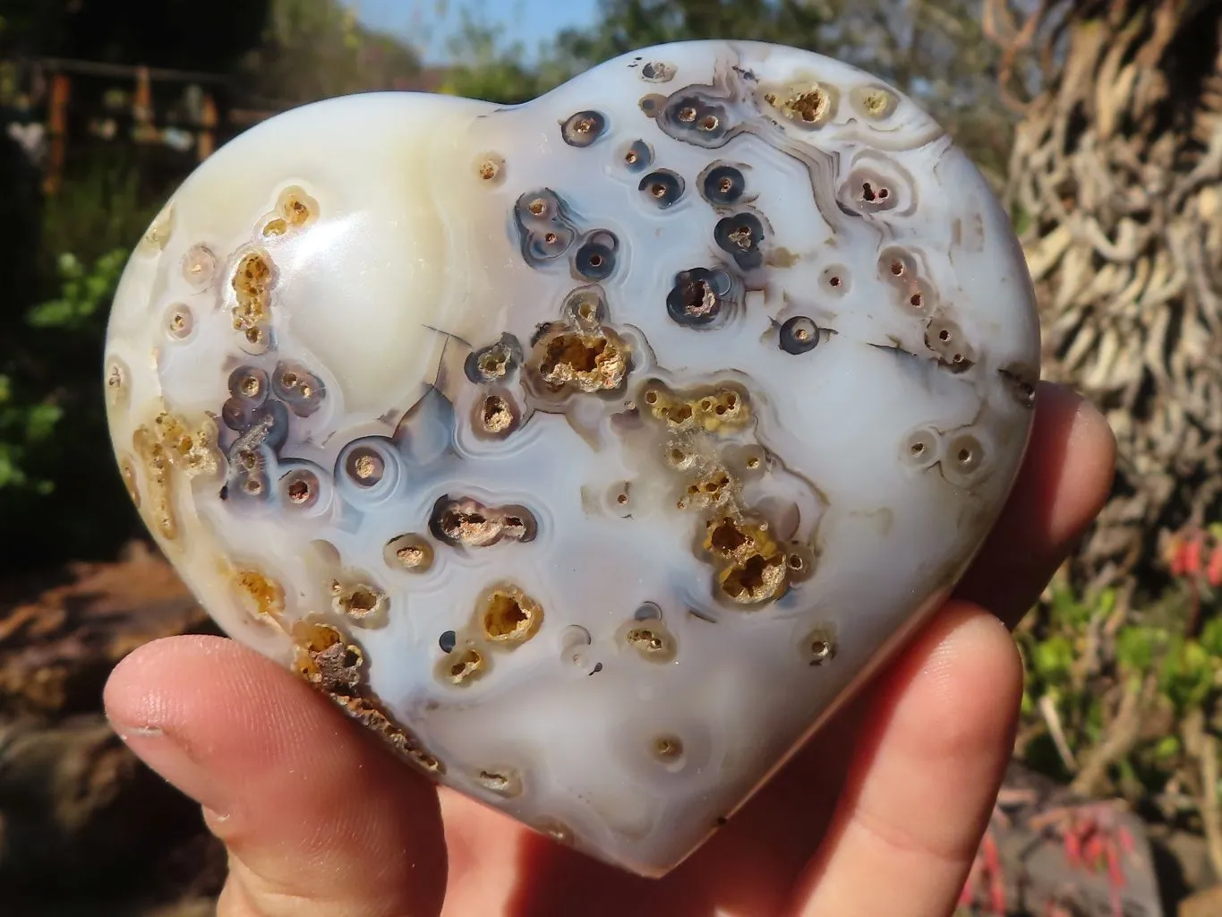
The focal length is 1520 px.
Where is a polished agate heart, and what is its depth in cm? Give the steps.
Pixel: (582, 415)
Edge pixels: (120, 452), (1037, 372)
Span in the image = √((1037 - 120)² + (452 - 372)²) = 920 px
Actual span ≈ 9.0 cm
Depth = focal length · actual span / span in the image = 1520 · 9.0 / 920 = 14.9 cm
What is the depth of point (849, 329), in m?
0.147
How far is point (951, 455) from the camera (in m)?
0.149
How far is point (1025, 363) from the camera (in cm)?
15.2
